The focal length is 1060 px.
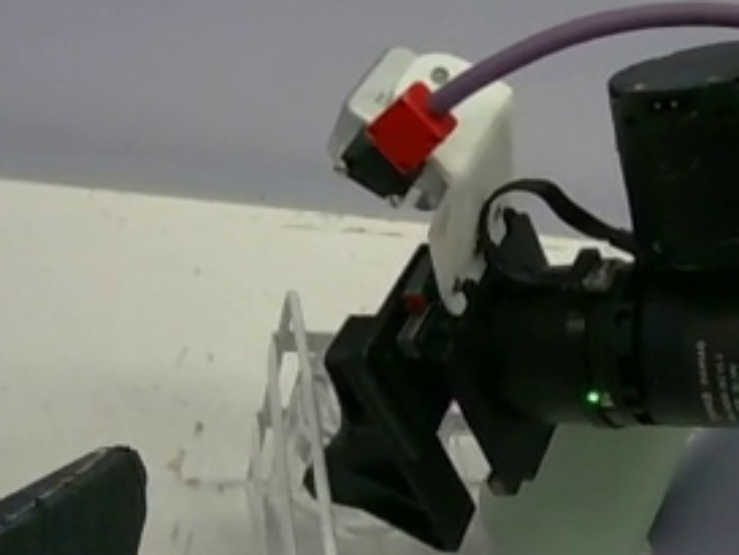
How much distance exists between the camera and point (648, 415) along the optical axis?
13.04 inches

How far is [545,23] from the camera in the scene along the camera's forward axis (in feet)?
2.356

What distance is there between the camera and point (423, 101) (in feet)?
1.042

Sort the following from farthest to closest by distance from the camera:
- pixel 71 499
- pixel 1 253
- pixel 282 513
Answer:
1. pixel 1 253
2. pixel 282 513
3. pixel 71 499

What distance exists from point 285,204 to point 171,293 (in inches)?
6.10

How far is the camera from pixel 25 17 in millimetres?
683

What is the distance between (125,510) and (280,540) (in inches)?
15.97

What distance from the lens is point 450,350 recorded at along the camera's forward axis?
35.3 cm

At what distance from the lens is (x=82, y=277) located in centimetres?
65.6

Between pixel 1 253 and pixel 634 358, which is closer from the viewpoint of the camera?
pixel 634 358

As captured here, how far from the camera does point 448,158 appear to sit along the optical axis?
31.9 centimetres

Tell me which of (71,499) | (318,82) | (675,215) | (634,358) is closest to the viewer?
(71,499)

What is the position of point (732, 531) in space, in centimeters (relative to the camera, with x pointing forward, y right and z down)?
(48.1, 17.3, 12.1)

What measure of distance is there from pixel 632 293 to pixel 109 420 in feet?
1.116

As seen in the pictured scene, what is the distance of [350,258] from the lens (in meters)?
0.724

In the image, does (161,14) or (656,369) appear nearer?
(656,369)

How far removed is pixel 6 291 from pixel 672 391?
1.436 feet

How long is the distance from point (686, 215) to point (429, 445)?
5.24 inches

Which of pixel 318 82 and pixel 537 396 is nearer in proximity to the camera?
pixel 537 396

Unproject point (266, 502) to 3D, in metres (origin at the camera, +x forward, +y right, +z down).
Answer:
(0.555, -0.053, 0.118)

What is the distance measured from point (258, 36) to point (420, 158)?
0.414 m

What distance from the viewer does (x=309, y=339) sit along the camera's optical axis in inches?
19.29

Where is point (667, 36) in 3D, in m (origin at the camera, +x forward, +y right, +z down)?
(0.731, 0.208, -0.169)
